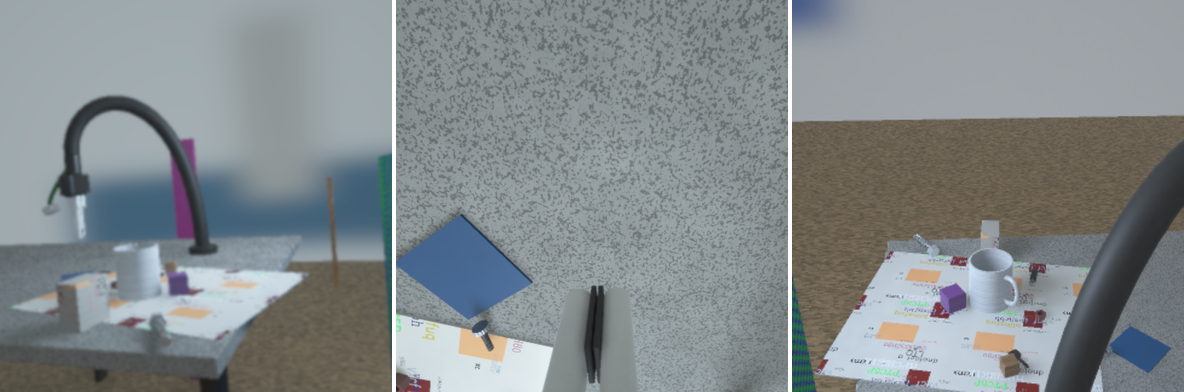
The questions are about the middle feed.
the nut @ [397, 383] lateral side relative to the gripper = left
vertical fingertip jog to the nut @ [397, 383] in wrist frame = down: 0.196 m
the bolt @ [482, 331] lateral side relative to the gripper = left
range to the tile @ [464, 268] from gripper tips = 0.153 m
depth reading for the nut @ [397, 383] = 0.244 m
